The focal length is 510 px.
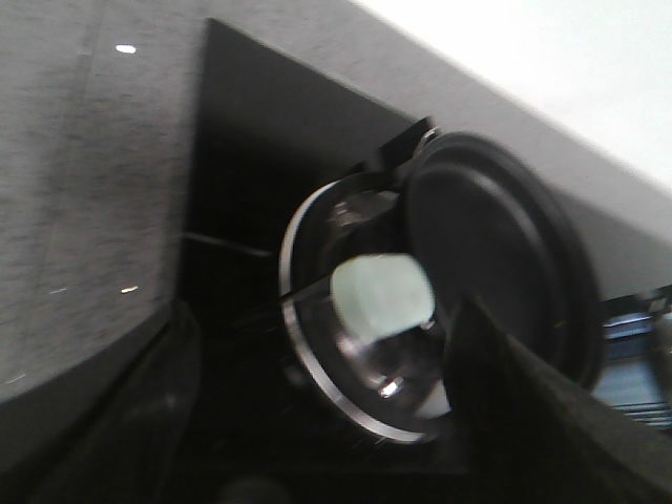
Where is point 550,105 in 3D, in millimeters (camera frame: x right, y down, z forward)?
(247, -142, 597)

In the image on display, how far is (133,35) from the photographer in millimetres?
312

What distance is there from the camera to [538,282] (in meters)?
0.336

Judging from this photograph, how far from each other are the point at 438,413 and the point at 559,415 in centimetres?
25.8

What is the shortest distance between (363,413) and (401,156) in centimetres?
16.8

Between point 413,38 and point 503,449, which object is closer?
point 503,449

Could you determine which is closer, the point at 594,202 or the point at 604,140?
the point at 594,202

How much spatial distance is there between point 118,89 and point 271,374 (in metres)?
0.180

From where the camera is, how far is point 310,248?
0.993 feet

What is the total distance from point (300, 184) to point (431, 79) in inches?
8.39

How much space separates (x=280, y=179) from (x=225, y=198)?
0.147 ft

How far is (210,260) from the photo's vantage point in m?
0.284

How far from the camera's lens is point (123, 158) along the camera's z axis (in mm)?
279

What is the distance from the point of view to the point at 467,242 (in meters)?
0.308

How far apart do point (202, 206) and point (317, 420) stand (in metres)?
0.136

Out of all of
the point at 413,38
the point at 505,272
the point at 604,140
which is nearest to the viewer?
the point at 505,272

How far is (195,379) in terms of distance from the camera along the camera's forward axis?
11.0 centimetres

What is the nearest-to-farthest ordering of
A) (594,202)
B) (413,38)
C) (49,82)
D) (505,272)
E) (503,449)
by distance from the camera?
1. (503,449)
2. (49,82)
3. (505,272)
4. (413,38)
5. (594,202)

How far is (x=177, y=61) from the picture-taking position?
0.323 metres

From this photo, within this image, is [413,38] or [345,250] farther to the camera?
[413,38]

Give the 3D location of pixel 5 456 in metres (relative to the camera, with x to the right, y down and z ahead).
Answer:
(-0.039, 0.027, 0.061)

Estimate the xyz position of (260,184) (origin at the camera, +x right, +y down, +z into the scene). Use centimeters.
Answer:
(-4.8, -2.8, 32.4)

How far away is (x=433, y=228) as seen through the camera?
0.291m
